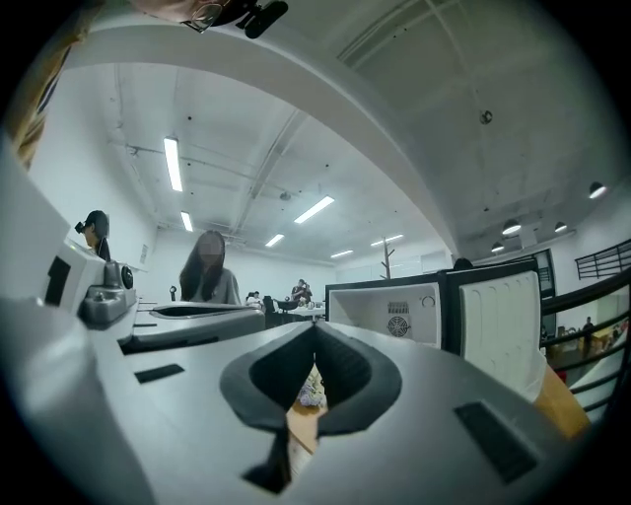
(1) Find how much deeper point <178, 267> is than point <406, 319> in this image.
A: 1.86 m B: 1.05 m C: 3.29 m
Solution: C
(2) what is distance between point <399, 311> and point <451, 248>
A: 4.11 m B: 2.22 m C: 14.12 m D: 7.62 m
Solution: A
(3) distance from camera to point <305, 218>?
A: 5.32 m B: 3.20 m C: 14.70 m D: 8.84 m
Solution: B
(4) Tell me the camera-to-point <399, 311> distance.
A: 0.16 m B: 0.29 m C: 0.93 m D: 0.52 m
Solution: D
